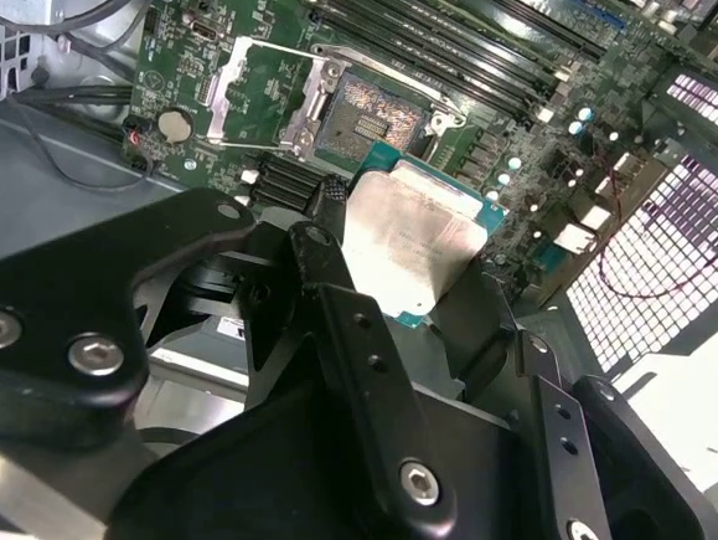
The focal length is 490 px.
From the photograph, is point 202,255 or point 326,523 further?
point 202,255

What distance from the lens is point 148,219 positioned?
0.292 feet

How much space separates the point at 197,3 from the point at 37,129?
13.7 centimetres

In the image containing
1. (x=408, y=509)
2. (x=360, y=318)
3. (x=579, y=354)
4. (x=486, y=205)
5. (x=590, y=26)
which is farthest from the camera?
(x=579, y=354)

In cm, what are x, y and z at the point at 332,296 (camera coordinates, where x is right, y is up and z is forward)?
(-0.5, -0.5, 8.9)

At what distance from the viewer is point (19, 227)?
0.251m

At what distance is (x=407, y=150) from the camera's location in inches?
12.43

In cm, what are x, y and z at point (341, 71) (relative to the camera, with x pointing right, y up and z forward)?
(-1.0, 11.6, 28.6)

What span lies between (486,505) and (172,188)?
0.312 metres

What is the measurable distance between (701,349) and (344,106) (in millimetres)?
227

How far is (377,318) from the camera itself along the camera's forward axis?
0.293ft

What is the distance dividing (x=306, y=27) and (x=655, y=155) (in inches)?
8.54

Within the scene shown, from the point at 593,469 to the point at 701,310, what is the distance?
191 mm

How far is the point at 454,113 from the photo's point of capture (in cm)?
30.0

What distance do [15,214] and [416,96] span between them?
230 millimetres

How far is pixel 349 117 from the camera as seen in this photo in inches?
11.95

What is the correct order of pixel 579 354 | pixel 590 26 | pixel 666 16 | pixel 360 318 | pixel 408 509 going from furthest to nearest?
1. pixel 579 354
2. pixel 590 26
3. pixel 666 16
4. pixel 360 318
5. pixel 408 509

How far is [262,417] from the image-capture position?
71mm

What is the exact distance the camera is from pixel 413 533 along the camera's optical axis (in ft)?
0.191

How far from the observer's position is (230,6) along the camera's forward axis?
0.274 meters

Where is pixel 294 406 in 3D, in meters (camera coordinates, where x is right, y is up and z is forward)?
(-0.010, -0.021, 0.074)

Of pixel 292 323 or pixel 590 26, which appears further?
pixel 590 26

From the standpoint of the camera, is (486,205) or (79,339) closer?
(79,339)
